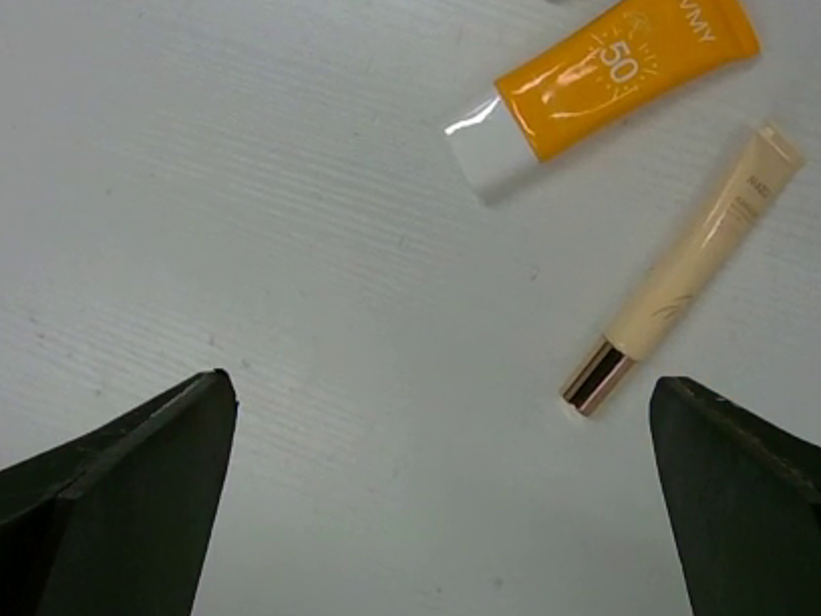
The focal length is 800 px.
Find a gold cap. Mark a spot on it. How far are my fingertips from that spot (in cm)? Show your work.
Where the fingertips would meet: at (437, 392), depth ≈ 14.9 cm
Gold cap: at (608, 363), depth ≈ 29.7 cm
Forward = object depth − fingertip depth = 29.7 − 14.9 = 14.8 cm
Right of the fingertips ≈ 6.4 cm
Down from the fingertips ≈ 1.0 cm
Straight-line distance = √(forward² + right² + down²) = √(14.8² + 6.4² + 1.0²) = 16.2 cm
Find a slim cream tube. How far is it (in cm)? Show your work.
Location: (769, 162)
Edges: (573, 407), (786, 139)
Size in the image = √((786 − 573)² + (407 − 139)²) = 342 px
Real size ≈ 12.5 cm
Distance from the camera = focal length × real size / size in the image = 800 × 12.5 / 342 = 29.2 cm
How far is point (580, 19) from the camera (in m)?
0.296
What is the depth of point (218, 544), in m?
0.346
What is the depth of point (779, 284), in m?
0.297
